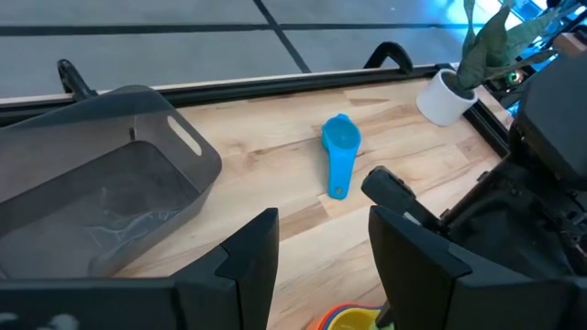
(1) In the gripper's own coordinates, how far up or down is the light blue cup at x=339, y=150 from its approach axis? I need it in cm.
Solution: The TCP, moving up or down in the gripper's frame to center on the light blue cup at x=339, y=150, needs to go 7 centimeters down.
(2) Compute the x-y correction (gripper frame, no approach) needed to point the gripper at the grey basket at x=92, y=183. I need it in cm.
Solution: In gripper coordinates, pointing the fingers straight at the grey basket at x=92, y=183 calls for a shift of 23 centimeters to the left and 7 centimeters down.
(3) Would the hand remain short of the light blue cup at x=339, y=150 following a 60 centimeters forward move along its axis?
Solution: no
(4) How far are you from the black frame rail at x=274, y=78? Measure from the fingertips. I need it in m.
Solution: About 0.44 meters straight-line.
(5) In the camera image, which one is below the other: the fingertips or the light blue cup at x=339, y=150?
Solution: In the camera image, the fingertips are below the light blue cup at x=339, y=150.
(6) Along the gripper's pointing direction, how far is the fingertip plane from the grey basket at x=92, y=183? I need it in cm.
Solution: That'd be 19 centimeters.
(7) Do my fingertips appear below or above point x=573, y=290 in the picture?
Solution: The fingertips appear above point x=573, y=290 in the picture.
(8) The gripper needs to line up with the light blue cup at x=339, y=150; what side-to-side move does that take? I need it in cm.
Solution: It's 5 centimeters to the right.
